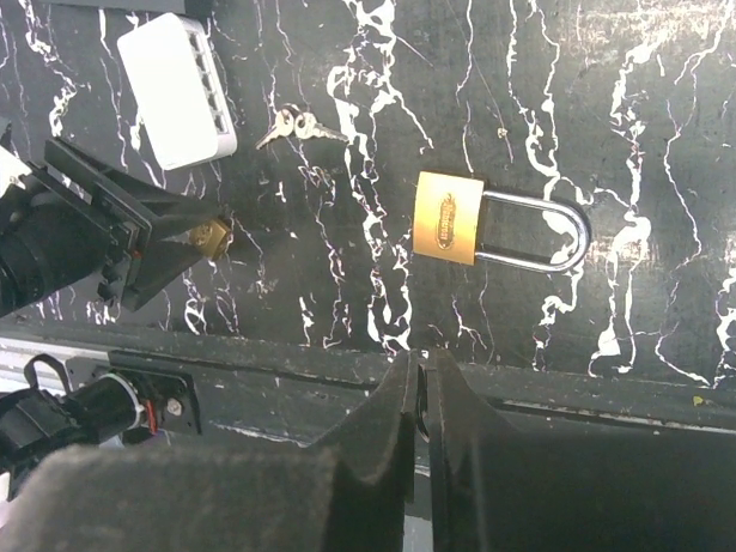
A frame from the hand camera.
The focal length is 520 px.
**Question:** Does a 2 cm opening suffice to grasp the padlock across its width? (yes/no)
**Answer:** No

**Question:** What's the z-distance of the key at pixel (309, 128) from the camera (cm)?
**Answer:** 37.8 cm

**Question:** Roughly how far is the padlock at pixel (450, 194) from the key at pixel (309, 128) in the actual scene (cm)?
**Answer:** 12.3 cm

